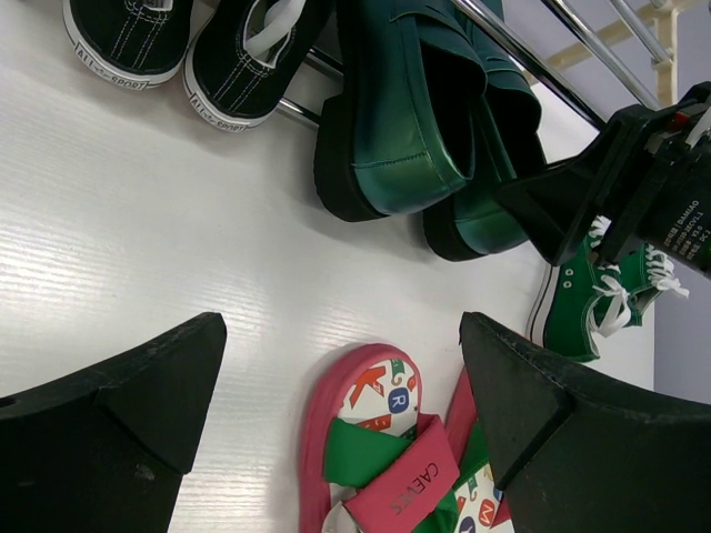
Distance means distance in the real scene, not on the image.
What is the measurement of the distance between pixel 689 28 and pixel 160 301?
0.691 m

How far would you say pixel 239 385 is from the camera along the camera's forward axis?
32.4 cm

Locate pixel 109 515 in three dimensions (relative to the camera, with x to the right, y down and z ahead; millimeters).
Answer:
(-49, 47, 84)

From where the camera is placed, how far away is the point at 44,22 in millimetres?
274

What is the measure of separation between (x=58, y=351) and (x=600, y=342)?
657 millimetres

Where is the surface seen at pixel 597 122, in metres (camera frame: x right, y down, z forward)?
(0.161, -0.102, 0.291)

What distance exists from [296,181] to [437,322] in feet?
0.660

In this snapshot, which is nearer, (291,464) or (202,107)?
(202,107)

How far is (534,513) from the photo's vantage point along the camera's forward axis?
9.2 centimetres

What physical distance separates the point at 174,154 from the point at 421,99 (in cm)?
17.9

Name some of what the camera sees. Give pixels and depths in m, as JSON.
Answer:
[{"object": "black sneakers", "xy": [178, 44], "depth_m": 0.254}]

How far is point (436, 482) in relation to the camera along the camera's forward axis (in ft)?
1.041

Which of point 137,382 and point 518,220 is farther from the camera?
point 518,220

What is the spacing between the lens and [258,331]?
13.25 inches

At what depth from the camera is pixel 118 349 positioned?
0.281 meters

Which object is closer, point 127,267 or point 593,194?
point 593,194

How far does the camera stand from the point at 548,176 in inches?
10.71

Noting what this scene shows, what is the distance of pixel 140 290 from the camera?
0.958 ft
